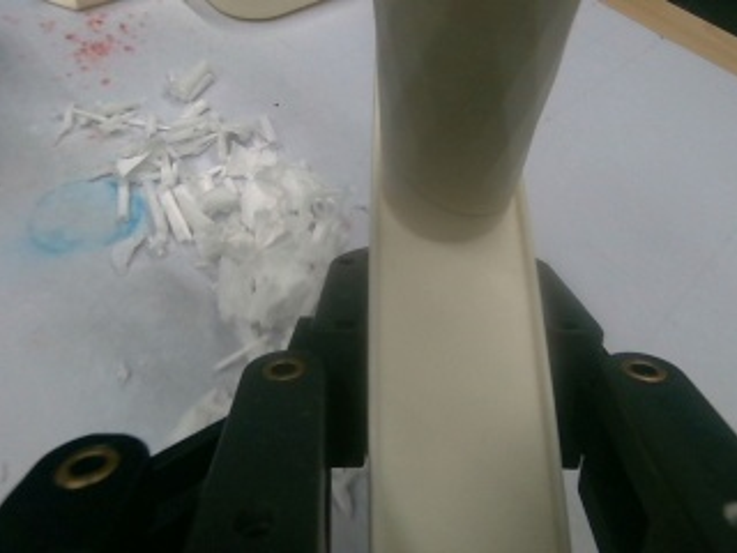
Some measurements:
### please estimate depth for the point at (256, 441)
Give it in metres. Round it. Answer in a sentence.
In camera coordinates, the point at (256, 441) has a depth of 0.06 m.

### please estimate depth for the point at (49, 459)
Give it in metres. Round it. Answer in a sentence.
In camera coordinates, the point at (49, 459) has a depth of 0.06 m.

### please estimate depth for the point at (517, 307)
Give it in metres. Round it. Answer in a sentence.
In camera coordinates, the point at (517, 307) has a depth of 0.08 m.

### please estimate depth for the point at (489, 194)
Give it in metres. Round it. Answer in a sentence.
In camera coordinates, the point at (489, 194) has a depth of 0.09 m.

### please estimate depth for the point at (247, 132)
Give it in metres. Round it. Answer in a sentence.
In camera coordinates, the point at (247, 132) has a depth of 0.27 m.

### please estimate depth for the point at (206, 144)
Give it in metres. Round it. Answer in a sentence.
In camera coordinates, the point at (206, 144) has a depth of 0.27 m.

